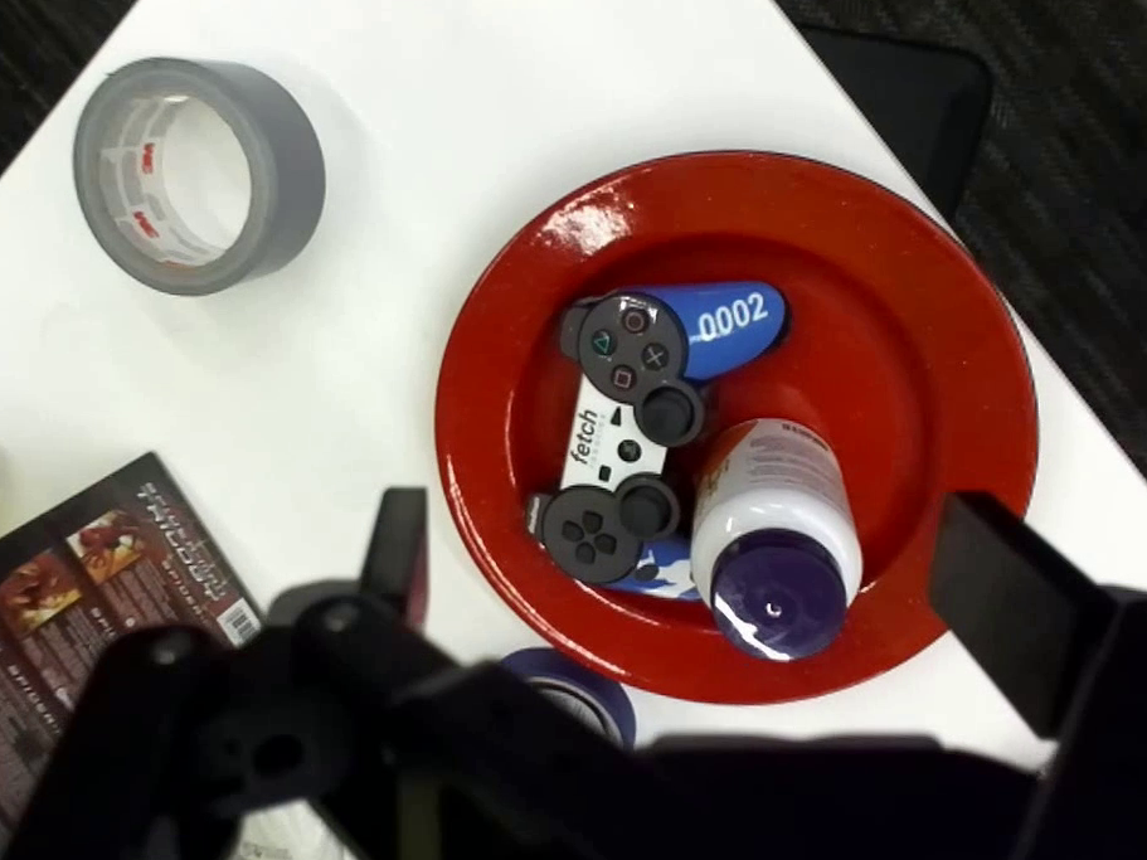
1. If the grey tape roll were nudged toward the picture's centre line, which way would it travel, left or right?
right
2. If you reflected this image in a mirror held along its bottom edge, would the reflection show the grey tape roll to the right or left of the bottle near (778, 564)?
left
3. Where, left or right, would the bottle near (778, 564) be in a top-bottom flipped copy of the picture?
right
